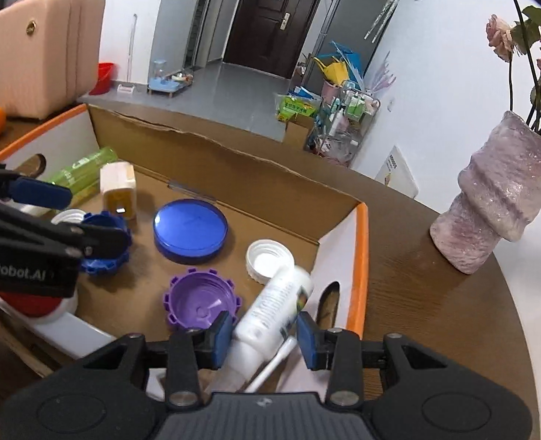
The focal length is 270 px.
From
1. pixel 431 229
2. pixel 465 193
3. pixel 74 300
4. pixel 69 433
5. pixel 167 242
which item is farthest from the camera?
pixel 431 229

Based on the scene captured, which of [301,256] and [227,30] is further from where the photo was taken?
[227,30]

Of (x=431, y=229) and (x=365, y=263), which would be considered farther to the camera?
(x=431, y=229)

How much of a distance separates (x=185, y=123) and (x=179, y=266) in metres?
0.277

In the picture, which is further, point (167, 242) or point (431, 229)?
point (431, 229)

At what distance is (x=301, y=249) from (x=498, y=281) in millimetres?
414

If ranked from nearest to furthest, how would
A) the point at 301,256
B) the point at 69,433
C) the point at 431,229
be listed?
1. the point at 69,433
2. the point at 301,256
3. the point at 431,229

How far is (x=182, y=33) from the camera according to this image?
2456 mm

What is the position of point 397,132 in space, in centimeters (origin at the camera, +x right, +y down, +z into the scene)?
(64.8, -46.6, 126.0)

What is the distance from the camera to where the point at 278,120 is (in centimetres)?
253.9

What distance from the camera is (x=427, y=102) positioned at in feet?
3.314

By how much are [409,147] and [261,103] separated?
210.6cm

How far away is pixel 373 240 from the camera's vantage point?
12.71 inches

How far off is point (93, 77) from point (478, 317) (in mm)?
739

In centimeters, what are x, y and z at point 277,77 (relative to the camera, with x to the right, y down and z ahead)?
(12.2, -230.4, 400.4)

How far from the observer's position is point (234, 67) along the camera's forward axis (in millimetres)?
3871

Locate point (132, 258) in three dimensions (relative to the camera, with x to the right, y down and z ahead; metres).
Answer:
(-0.115, 0.029, 0.206)

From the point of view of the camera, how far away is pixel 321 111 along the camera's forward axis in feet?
7.388

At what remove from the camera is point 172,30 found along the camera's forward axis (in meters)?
2.234

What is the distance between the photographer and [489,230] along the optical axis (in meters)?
0.291

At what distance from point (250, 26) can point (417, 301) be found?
181.65 inches

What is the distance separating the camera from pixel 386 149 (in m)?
1.342

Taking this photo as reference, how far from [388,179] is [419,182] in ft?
0.779
